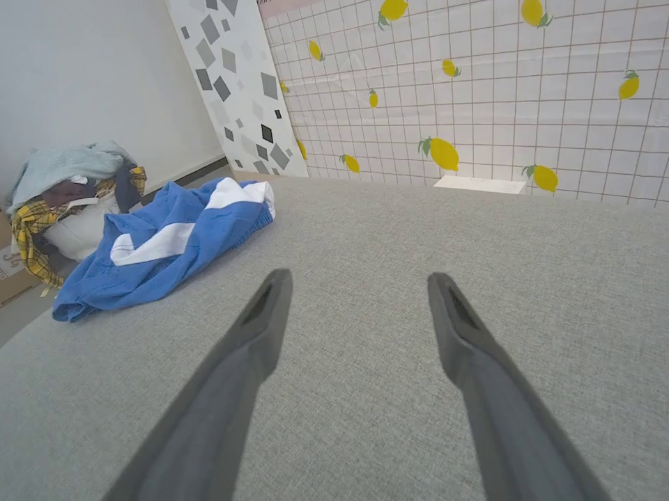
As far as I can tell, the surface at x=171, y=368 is 0.271 m from the camera.
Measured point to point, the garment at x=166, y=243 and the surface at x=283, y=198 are 0.187 m apart.
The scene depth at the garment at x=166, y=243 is 0.362 m.
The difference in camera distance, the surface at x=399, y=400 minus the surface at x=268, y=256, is -0.170 m.
